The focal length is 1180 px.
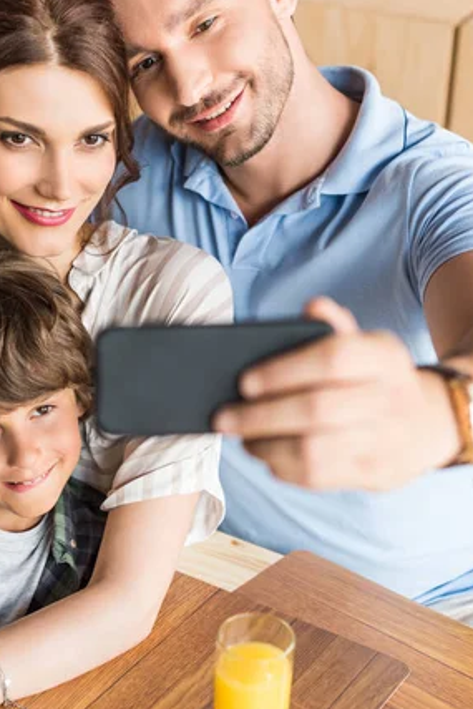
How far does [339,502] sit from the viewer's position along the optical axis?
5.85 feet

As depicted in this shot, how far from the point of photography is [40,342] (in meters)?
1.48

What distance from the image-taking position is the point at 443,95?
2.92 metres

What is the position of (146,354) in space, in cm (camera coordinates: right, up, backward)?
(-6, 0, -80)

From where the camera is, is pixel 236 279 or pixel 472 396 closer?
pixel 472 396

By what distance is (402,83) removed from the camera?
293 centimetres

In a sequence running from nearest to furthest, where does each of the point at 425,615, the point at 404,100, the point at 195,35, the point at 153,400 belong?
the point at 153,400 → the point at 425,615 → the point at 195,35 → the point at 404,100

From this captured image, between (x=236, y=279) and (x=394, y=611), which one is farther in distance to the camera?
(x=236, y=279)

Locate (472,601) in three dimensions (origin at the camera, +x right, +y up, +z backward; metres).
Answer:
(0.36, -0.38, -1.81)

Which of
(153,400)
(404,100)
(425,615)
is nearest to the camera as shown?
(153,400)

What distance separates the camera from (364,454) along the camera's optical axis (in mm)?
824

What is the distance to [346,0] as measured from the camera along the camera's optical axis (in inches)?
119

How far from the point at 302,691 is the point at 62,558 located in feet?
1.32

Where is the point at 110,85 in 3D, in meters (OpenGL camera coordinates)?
(-0.17, 0.36, -1.60)

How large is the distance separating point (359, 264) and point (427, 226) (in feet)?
0.49

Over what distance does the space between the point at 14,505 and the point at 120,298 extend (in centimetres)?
32

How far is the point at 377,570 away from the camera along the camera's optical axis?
182 centimetres

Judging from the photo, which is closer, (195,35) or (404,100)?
(195,35)

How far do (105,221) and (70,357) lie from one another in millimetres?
341

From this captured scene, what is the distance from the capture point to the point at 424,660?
1.37 m

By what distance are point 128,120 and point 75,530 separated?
58cm

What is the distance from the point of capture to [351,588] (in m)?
1.50

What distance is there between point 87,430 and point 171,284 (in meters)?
0.23
